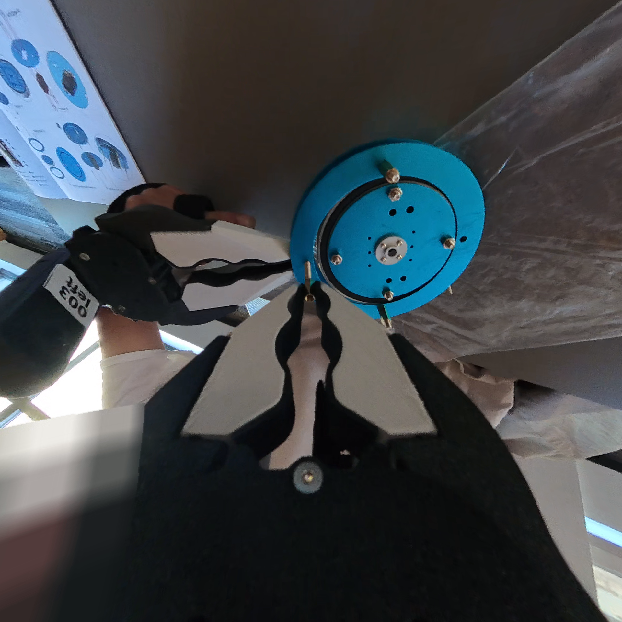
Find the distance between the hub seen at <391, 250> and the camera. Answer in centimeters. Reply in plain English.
It's about 16.4 cm away.

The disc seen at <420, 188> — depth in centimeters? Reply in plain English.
Around 13.9 cm.

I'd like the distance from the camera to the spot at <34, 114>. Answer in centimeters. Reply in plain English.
Maybe 29.2 cm.

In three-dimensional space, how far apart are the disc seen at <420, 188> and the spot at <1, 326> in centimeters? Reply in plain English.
roughly 21.3 cm

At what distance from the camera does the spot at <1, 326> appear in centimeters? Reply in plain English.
I'd estimate 11.9 cm.

